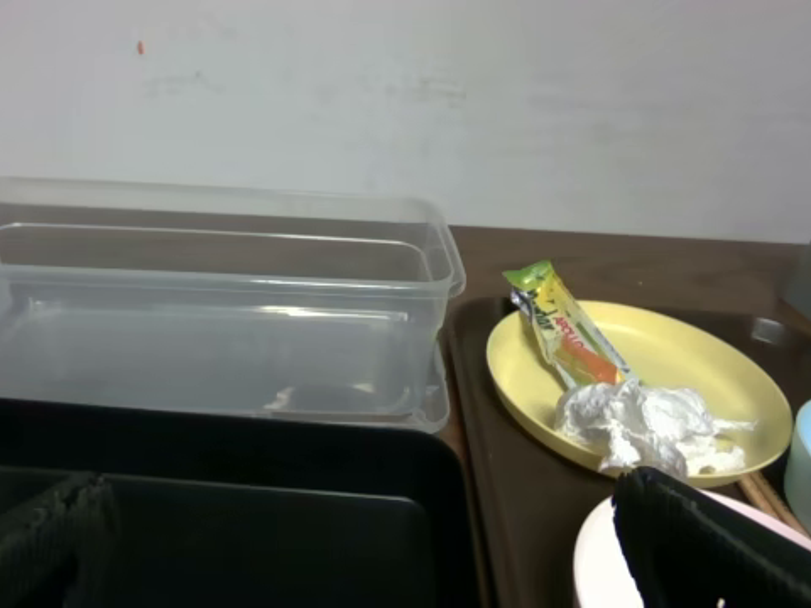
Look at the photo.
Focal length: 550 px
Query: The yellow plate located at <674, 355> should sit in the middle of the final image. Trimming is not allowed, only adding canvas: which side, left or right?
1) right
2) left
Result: 1
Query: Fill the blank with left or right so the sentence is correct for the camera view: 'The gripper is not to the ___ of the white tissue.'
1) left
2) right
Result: 2
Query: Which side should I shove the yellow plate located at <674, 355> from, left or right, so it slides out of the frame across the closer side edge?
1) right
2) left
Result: 2
